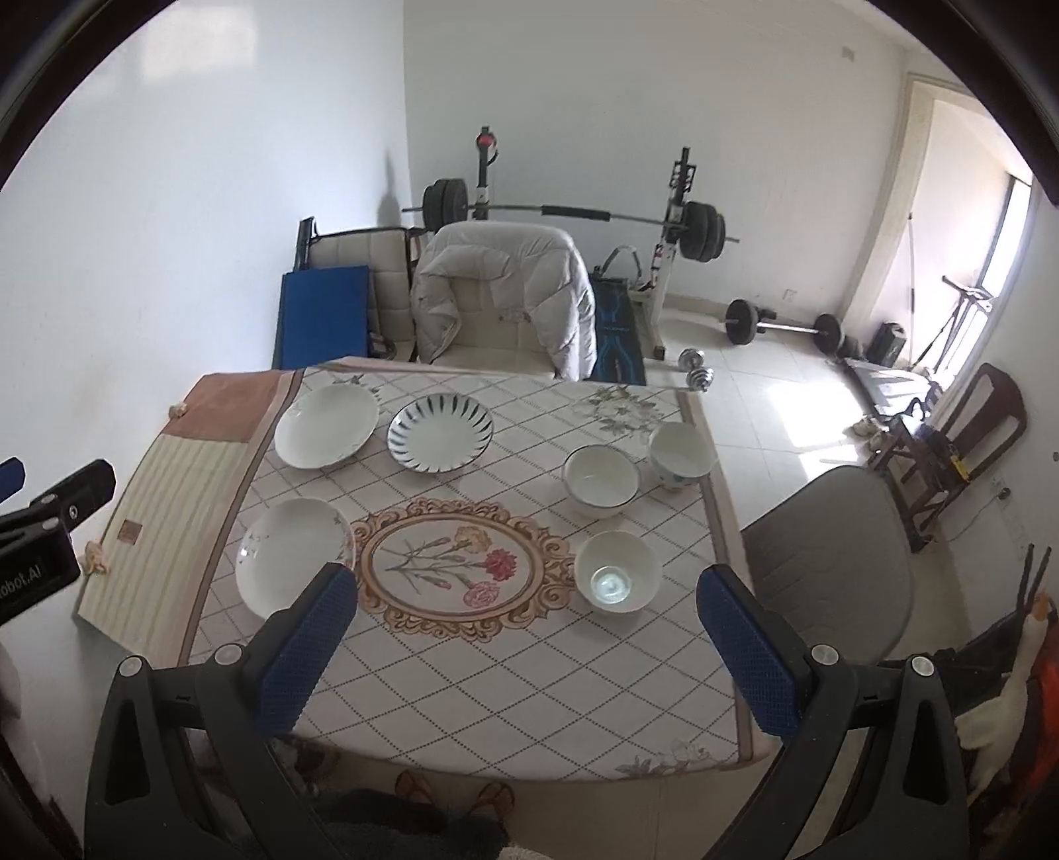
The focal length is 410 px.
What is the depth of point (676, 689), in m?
0.429
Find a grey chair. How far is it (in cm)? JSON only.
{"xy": [828, 556], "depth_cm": 55.3}
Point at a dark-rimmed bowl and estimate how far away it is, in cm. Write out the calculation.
Location: (601, 479)
Opposite edges: (572, 451), (625, 505)
Size in pixels = √((625 − 572)² + (505 − 451)²) = 76 px
Physical size ≈ 11.2 cm
Depth = focal length × physical size ÷ size in pixels = 410 × 11.2 ÷ 76 = 60.4 cm
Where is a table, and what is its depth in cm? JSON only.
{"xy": [504, 688], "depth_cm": 43.3}
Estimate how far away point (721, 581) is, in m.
0.103
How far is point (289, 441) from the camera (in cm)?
67.5
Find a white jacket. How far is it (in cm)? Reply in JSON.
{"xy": [504, 298], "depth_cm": 120.9}
